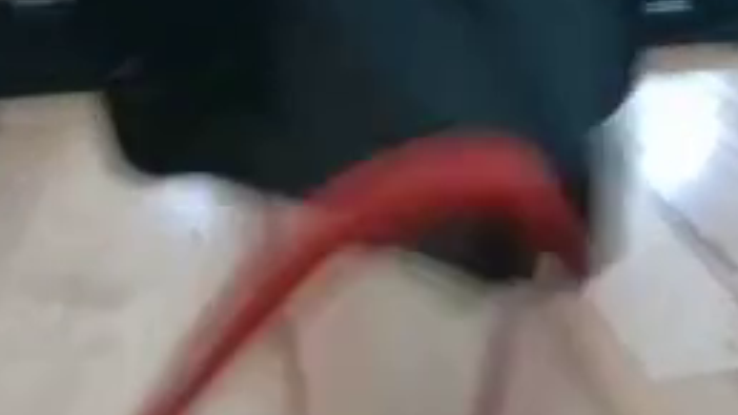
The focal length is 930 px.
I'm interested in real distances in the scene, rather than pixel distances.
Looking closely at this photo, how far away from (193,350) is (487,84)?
0.687 feet

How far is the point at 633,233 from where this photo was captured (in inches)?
13.00

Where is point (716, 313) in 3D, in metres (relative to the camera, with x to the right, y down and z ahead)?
(0.105, 0.032, 0.278)

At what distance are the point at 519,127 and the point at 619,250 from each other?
0.26 m

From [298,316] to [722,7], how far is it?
168 millimetres

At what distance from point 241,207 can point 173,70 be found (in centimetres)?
24.7

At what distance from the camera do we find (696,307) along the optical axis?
28.1 centimetres

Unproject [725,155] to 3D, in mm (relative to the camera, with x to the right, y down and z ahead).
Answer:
(149, -21, 391)

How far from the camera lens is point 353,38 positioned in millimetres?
81

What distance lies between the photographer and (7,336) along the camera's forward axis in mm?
279

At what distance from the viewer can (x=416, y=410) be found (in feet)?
0.78

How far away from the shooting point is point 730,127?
0.42m

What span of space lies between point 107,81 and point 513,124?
0.06m

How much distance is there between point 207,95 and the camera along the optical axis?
11.3 cm

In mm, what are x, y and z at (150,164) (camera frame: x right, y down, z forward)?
(-29, -5, 124)

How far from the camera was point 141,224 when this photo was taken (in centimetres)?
34.9

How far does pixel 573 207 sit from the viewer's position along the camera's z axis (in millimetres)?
66
